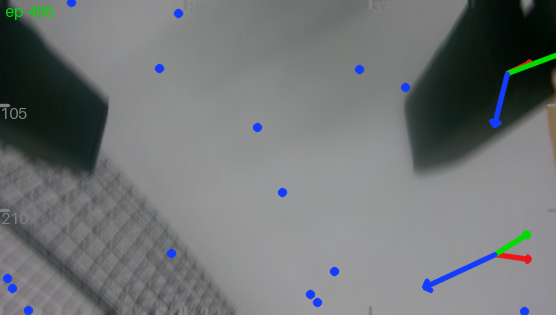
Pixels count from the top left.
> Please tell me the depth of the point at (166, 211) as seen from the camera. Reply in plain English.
The point at (166, 211) sits about 0.237 m away.
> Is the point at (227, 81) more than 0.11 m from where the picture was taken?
yes
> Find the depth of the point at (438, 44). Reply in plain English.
0.153 m.
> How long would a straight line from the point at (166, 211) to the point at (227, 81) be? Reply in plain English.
About 0.119 m.
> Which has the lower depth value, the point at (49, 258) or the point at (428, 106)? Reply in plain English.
The point at (428, 106), I think.
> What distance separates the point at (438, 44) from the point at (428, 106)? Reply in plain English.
~0.095 m
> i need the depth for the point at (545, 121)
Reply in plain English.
0.167 m from the camera.
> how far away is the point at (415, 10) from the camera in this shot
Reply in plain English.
About 0.146 m from the camera.
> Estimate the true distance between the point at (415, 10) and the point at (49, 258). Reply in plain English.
They're about 0.219 m apart.
